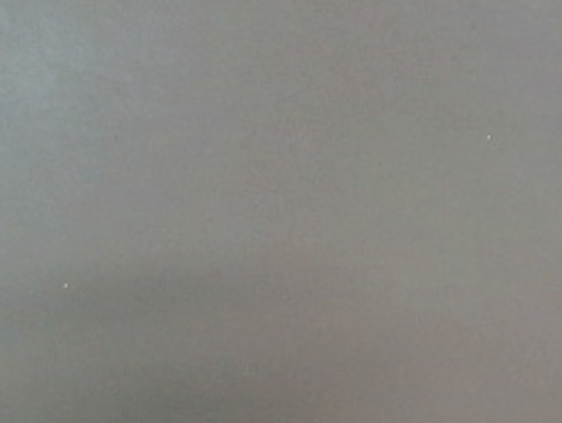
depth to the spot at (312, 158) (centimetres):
56.8
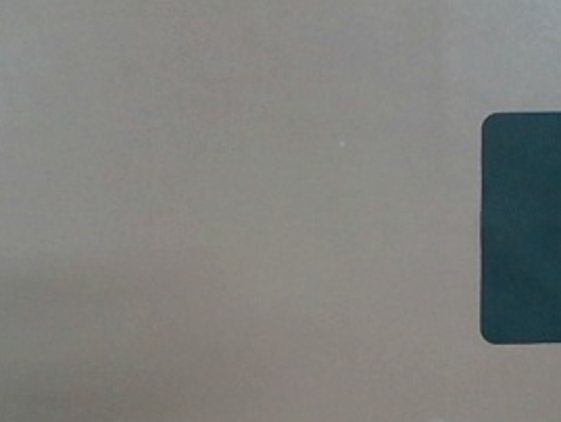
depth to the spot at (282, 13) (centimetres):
54.8
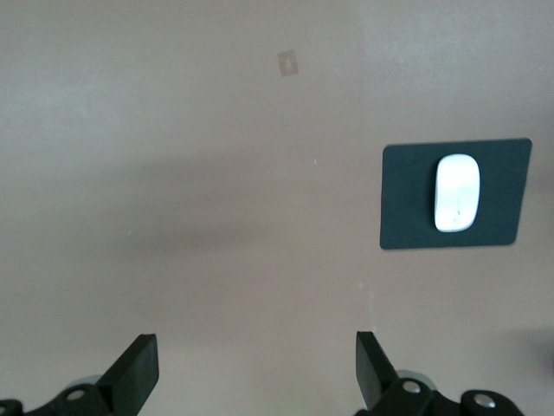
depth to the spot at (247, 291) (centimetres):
54.9
